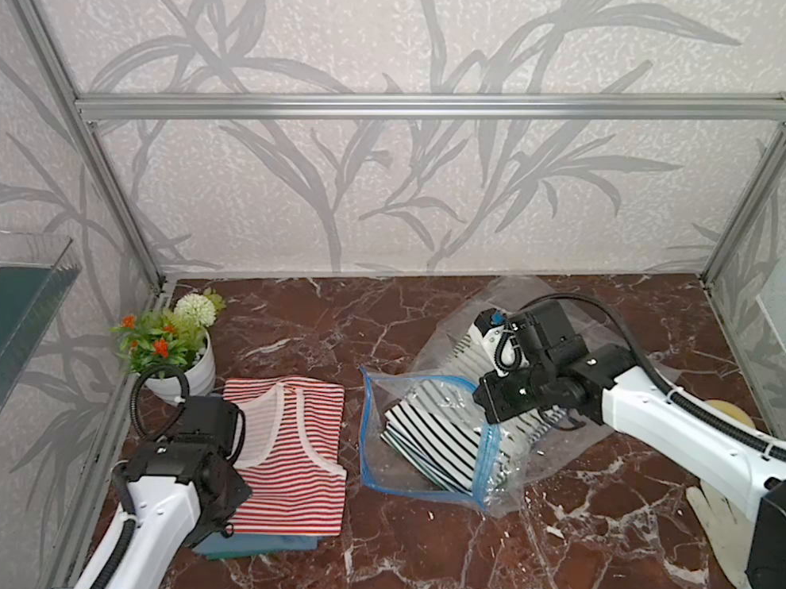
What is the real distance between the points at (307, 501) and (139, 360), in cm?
34.4
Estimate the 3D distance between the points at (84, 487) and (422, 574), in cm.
59.4
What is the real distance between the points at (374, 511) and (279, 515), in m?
0.147
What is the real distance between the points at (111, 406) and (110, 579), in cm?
70.7
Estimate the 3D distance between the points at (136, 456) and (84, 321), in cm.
55.5
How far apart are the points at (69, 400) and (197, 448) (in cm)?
52.9
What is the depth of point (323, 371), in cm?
108.2
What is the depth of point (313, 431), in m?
0.964
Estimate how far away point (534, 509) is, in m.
0.914
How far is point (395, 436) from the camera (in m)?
0.972
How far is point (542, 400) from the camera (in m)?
0.720
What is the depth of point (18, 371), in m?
0.680
